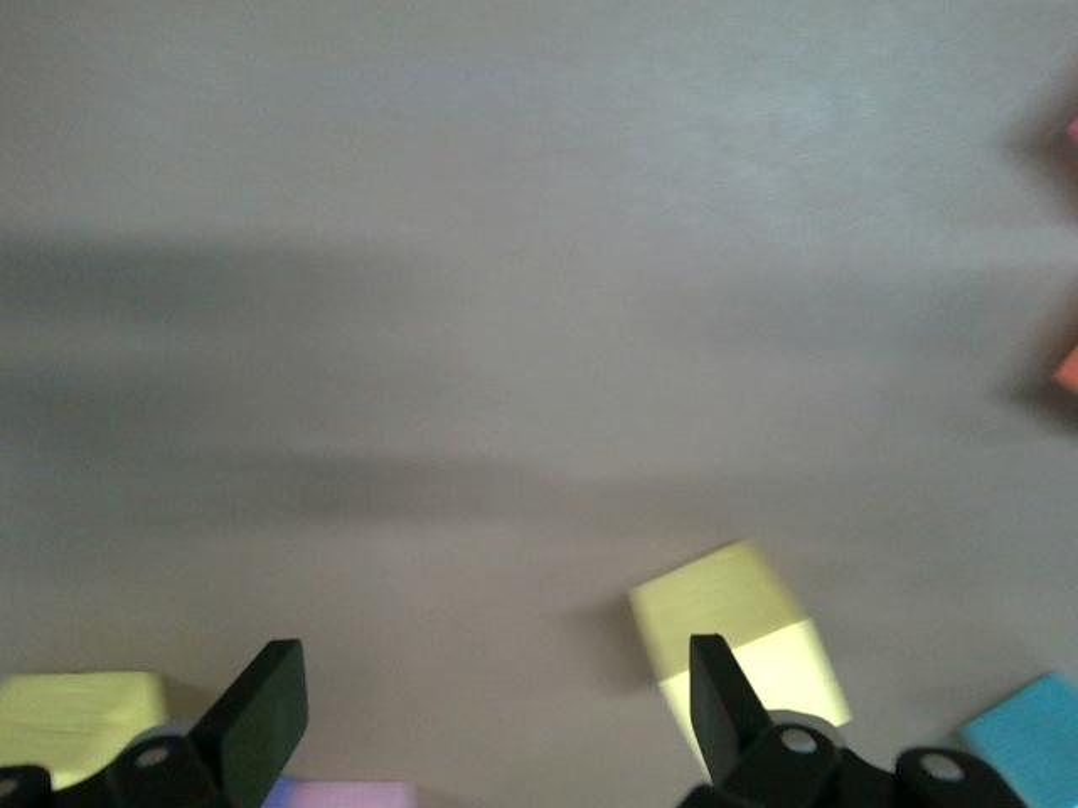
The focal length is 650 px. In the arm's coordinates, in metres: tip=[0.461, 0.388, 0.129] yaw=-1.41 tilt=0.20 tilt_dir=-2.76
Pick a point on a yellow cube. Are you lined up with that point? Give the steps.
Yellow cube: at (64, 722)
Going straight down, the gripper lands at: (502, 453)
Gap right in the image ≈ -0.195 m
Gap up in the image ≈ -0.108 m
Image right, in the arm's axes = (cos(yaw), sin(yaw)) = (cos(-1.41), sin(-1.41)) = (0.160, -0.987)
Image up, in the arm's axes = (-sin(yaw), cos(yaw)) = (0.987, 0.160)
Move = gap right × image right + gap up × image up = -0.195 × (0.160, -0.987) + (-0.108) × (0.987, 0.160) = (-0.138, 0.175) m
New position = tip + move = (0.461, 0.388) + (-0.138, 0.175) = (0.323, 0.563) m
Distance to move = √((-0.138)² + 0.175²) = 0.223 m
Lined up (within 0.02 m)? 0.223 ≥ 0.02, so no
